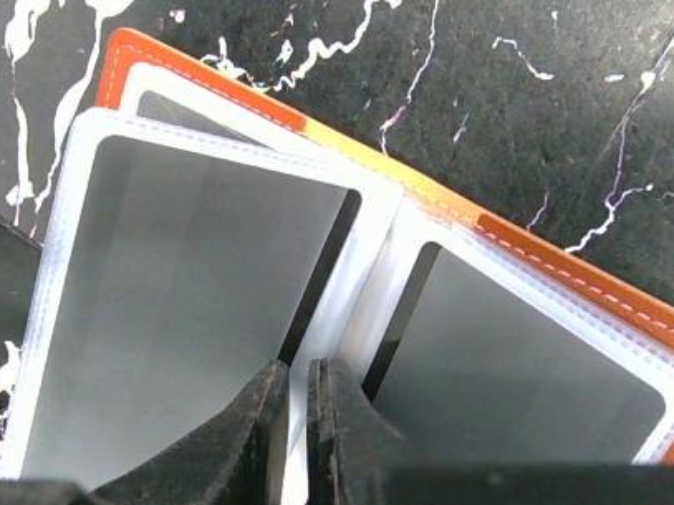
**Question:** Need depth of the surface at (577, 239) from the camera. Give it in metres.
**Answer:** I'd say 0.123 metres.

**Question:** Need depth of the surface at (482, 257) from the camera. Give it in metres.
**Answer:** I'd say 0.124 metres.

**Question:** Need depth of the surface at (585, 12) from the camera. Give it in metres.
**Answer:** I'd say 0.118 metres.

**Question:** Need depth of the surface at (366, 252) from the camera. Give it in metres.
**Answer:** I'd say 0.136 metres.

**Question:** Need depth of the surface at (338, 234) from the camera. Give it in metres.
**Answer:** I'd say 0.137 metres.

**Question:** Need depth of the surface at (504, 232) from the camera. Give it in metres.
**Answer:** I'd say 0.125 metres.

